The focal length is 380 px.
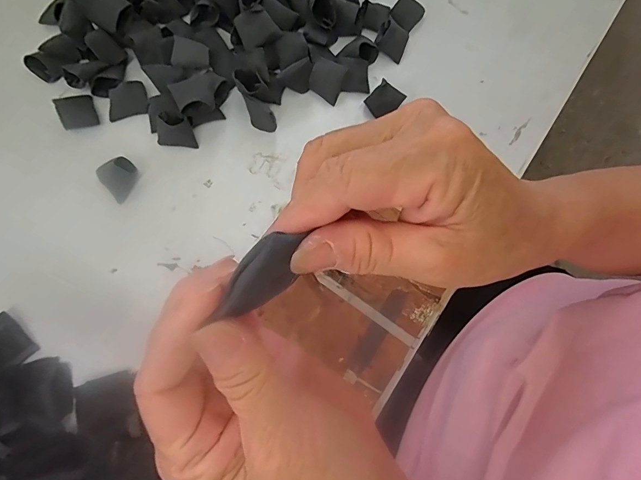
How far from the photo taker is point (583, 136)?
48.63 inches

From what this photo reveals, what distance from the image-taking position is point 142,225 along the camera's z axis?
397 millimetres

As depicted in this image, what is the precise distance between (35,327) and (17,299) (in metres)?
0.035

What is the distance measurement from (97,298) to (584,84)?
156.3cm

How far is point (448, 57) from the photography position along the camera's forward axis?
1.463ft

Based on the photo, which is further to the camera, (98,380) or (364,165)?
(98,380)

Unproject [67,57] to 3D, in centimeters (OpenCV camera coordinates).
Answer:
(-28.3, -20.6, 43.6)

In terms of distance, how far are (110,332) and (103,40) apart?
30.9 cm

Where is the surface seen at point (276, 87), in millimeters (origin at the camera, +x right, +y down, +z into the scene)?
(-47, -168, 414)

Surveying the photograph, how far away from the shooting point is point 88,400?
1.146ft

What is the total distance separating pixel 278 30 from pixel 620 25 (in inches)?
59.44

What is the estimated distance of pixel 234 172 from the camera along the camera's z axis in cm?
41.1

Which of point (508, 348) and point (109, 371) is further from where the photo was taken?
point (109, 371)

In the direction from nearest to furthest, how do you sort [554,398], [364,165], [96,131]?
[364,165]
[554,398]
[96,131]

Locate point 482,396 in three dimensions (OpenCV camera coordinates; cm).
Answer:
(13.8, 13.3, 31.3)

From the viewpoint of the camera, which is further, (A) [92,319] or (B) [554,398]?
(A) [92,319]

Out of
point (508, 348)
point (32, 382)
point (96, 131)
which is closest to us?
point (508, 348)

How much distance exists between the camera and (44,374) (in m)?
0.353

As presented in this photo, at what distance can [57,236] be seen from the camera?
394 mm

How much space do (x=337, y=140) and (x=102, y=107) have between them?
0.402 meters

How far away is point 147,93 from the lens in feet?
1.410

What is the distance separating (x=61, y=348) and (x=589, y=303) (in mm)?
447

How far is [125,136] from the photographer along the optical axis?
1.379 ft
